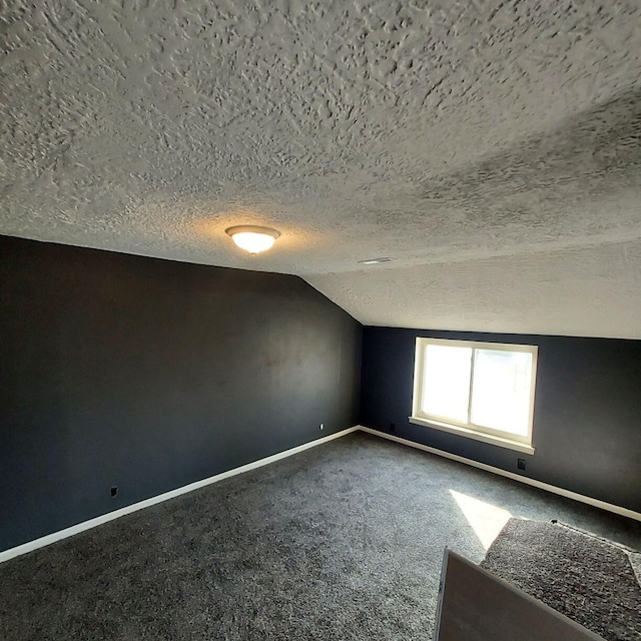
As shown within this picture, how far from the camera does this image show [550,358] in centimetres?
387

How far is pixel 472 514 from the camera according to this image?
10.9ft

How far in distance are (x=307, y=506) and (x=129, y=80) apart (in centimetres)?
345

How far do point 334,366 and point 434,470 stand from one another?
1.84 m

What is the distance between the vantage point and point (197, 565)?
250 centimetres

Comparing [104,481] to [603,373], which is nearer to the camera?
[104,481]

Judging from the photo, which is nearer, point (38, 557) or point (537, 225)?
point (537, 225)

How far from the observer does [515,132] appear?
99cm

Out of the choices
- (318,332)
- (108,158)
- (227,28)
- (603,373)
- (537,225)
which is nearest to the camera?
(227,28)

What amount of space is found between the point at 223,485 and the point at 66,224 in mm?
2827

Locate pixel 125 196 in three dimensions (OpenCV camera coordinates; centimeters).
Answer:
(-88, -56, 158)

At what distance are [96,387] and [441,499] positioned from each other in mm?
3392

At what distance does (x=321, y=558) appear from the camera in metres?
2.62

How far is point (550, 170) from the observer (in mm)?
1229

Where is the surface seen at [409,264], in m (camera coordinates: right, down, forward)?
(0.82, -0.52, 3.26)

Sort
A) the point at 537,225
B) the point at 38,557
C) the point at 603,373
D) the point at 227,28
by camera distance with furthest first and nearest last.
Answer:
the point at 603,373 > the point at 38,557 > the point at 537,225 > the point at 227,28

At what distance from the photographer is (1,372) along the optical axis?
2.45m

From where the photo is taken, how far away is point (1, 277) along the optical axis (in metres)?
2.43

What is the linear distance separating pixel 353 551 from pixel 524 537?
1.22 m

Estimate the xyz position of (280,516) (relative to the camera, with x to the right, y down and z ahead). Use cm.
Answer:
(-36, 176, 315)

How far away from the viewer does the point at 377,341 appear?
540 centimetres

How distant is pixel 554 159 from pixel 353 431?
489cm

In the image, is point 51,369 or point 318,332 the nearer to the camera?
point 51,369
